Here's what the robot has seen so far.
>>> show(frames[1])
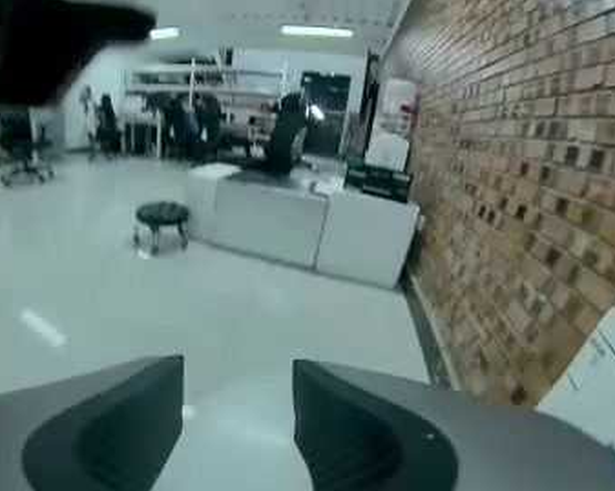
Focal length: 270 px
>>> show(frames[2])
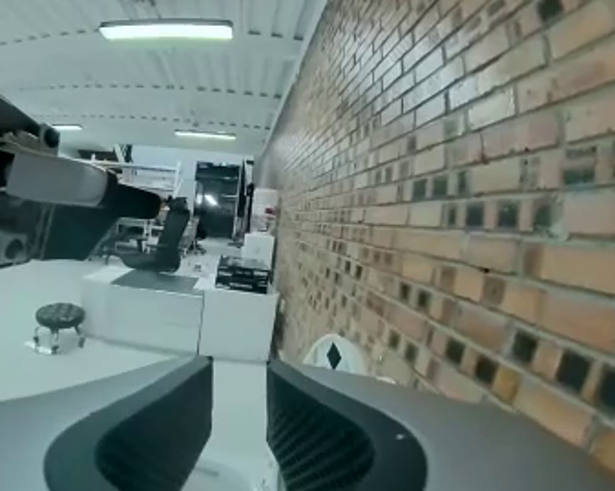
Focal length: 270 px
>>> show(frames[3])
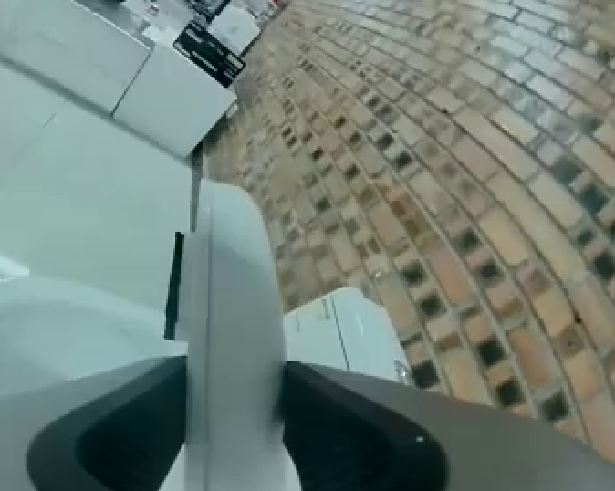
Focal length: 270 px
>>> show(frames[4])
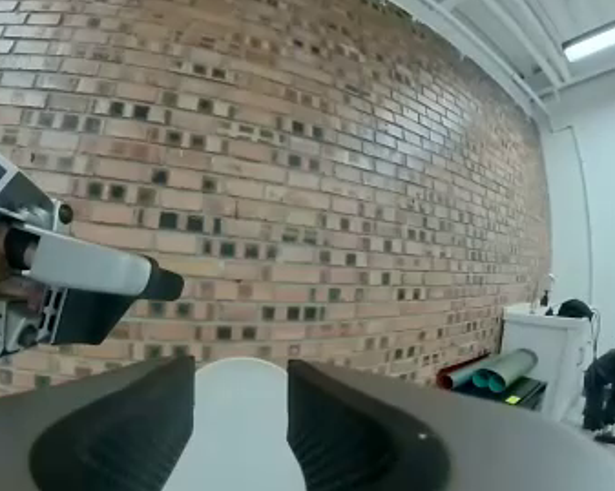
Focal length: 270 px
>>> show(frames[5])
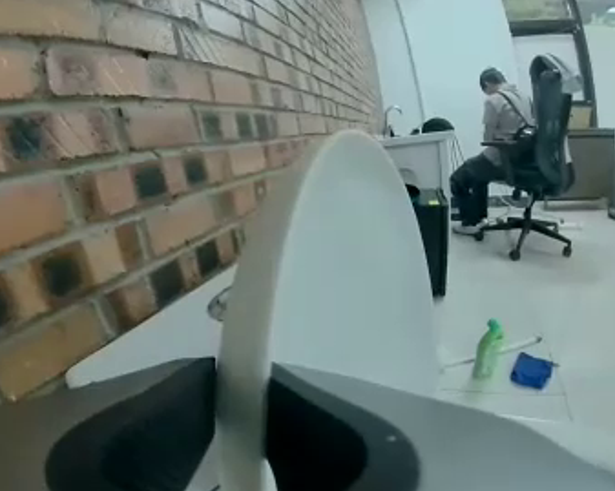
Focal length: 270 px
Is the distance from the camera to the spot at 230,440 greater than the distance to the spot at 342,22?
No.
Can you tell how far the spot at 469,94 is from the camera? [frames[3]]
About 62 cm.
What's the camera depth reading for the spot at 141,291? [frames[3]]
About 85 cm.
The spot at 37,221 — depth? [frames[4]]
About 14 cm.
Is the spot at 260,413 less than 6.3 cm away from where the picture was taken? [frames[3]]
No.
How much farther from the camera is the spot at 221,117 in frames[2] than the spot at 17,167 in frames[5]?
435 cm.
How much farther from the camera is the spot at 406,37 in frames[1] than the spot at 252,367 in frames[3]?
256 cm.
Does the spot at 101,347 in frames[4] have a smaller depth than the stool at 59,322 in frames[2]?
Yes.
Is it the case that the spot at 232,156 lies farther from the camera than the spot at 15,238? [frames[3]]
Yes.
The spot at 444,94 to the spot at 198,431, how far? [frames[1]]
About 201 cm.
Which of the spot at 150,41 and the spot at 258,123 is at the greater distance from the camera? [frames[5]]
The spot at 258,123.
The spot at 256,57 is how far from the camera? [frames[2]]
About 283 cm.
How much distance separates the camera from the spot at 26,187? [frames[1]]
About 191 cm.
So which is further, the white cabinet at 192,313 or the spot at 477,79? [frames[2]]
The white cabinet at 192,313.
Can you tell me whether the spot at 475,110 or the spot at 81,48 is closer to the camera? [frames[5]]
The spot at 81,48.
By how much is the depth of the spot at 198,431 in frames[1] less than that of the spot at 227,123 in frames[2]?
403 cm.
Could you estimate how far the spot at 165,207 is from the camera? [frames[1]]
About 151 cm.
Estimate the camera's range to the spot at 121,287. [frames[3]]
About 79 cm.
